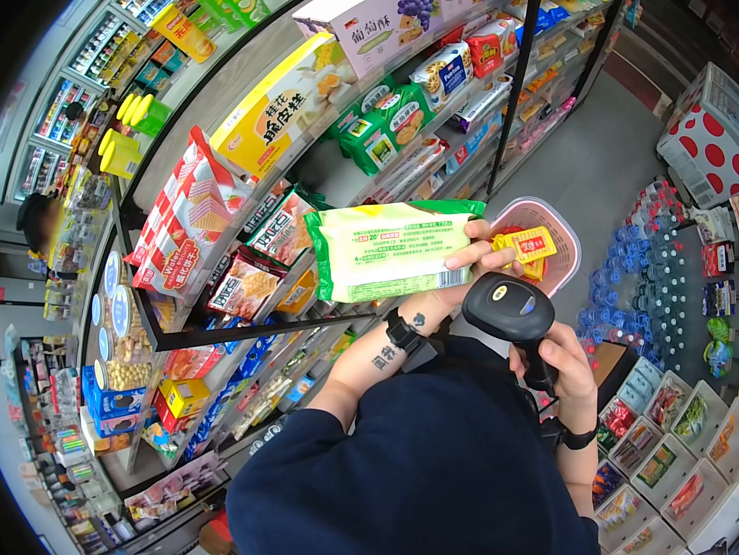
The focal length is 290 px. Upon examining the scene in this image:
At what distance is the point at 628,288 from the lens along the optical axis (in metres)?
1.216

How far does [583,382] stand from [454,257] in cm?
20.9

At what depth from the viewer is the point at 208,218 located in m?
0.373

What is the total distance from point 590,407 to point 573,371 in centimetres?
10.0

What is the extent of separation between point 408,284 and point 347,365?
21.0 centimetres

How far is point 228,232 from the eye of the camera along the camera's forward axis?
0.410 m

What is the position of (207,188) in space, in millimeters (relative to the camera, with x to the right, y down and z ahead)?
(-231, -127, 342)

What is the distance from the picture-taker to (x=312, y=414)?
0.340 metres

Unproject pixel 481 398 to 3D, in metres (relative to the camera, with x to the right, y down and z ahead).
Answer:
(0.142, 0.155, 0.322)

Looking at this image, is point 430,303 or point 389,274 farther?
point 430,303

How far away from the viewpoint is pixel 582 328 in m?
1.223

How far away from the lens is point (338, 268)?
300 millimetres

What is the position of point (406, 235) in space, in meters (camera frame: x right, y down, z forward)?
(0.037, -0.043, 0.285)

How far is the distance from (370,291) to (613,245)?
5.470ft

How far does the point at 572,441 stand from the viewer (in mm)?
287

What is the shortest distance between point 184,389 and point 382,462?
618 millimetres

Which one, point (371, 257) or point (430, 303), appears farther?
point (430, 303)

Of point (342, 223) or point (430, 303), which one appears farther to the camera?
point (430, 303)

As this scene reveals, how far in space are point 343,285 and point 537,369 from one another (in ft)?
0.819

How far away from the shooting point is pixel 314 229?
0.308 meters

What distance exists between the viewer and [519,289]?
258 millimetres
